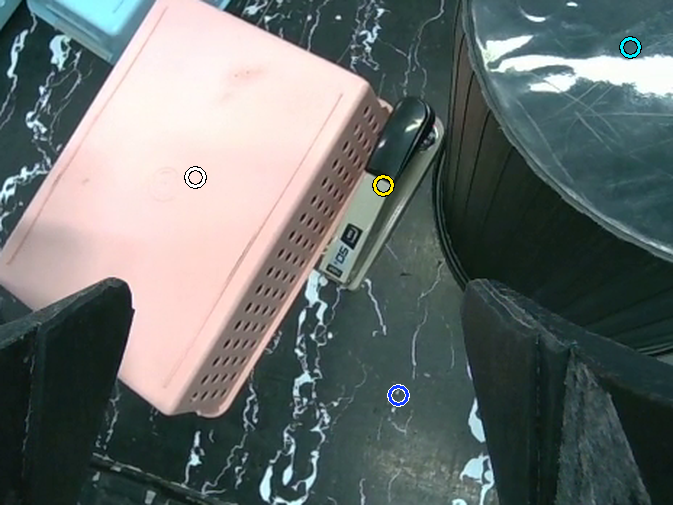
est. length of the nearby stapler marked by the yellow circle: 14.2 cm
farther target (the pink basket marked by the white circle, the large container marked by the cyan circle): the pink basket
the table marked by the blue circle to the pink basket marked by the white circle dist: 21.9 cm
